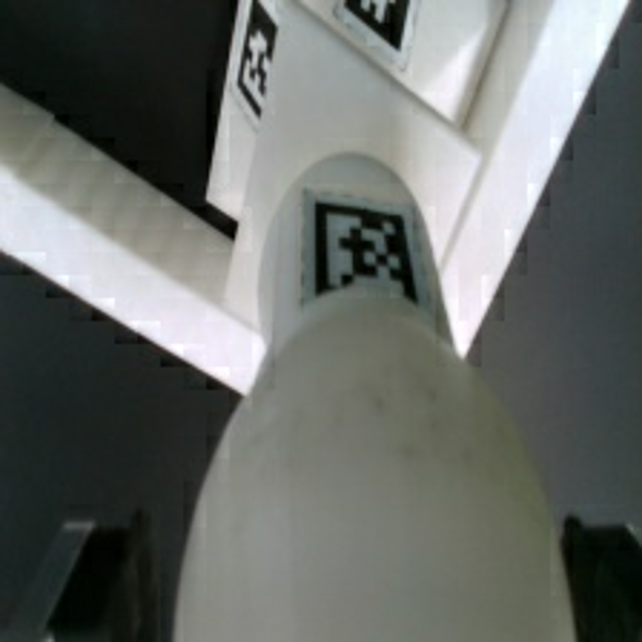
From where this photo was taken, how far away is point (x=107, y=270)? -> 16.6 cm from the camera.
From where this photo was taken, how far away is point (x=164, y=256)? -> 16.9 cm from the camera.
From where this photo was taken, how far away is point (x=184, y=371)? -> 22.2 cm from the camera.
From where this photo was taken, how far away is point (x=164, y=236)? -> 17.4 cm from the camera.
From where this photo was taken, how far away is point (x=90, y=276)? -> 16.7 cm from the camera.
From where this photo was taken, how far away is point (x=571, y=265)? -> 20.2 cm from the camera.
